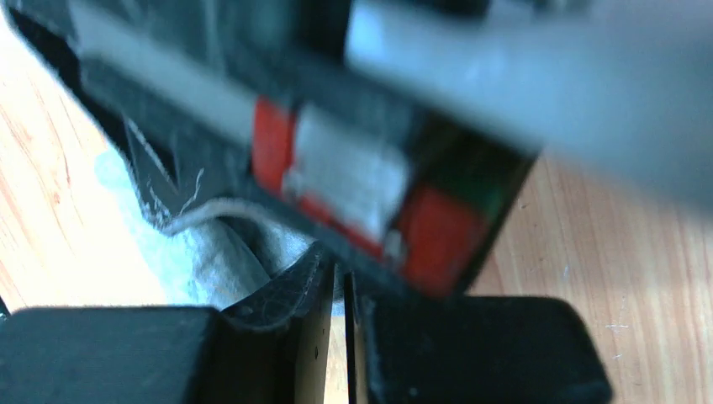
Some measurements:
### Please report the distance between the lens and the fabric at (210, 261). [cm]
That's 16.7cm.

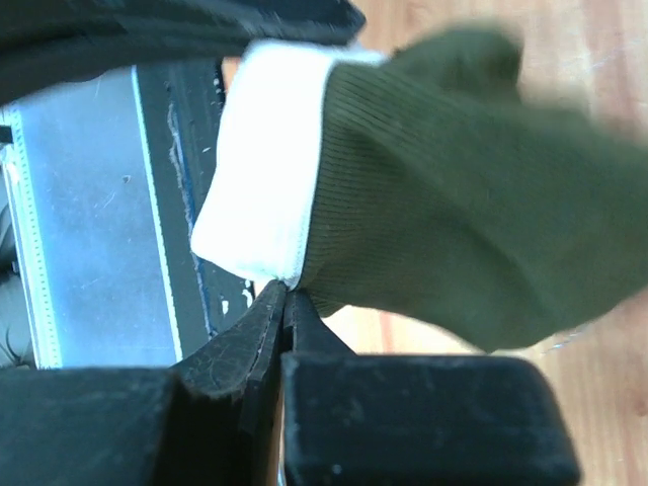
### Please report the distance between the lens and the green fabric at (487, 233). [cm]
That's 15.3cm.

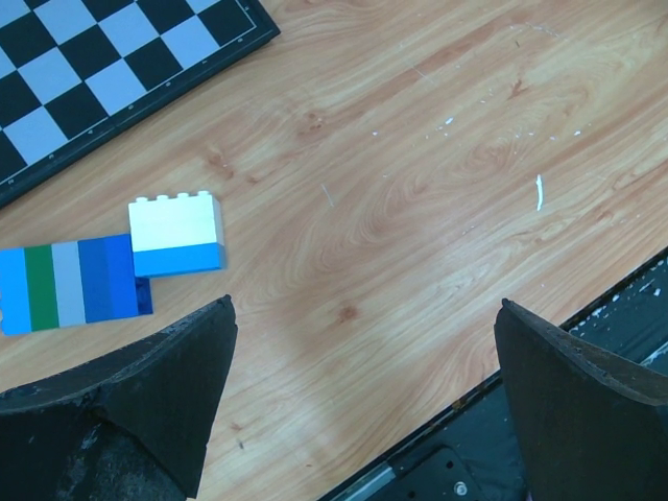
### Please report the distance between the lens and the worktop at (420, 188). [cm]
That's 40.2cm.

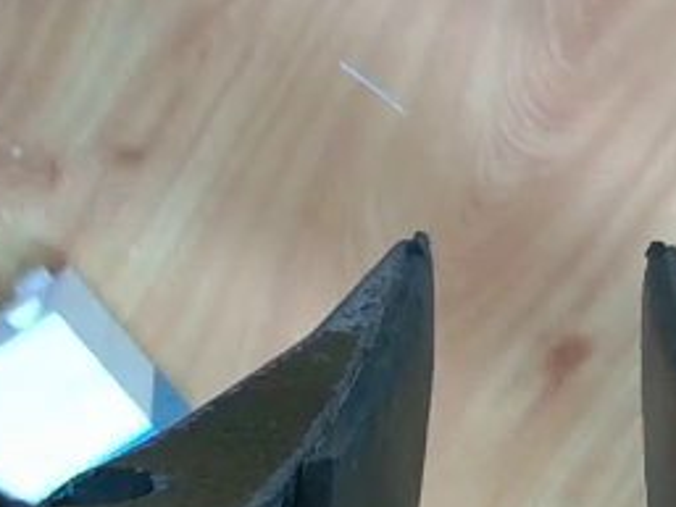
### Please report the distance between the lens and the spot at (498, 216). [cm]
That's 32.9cm.

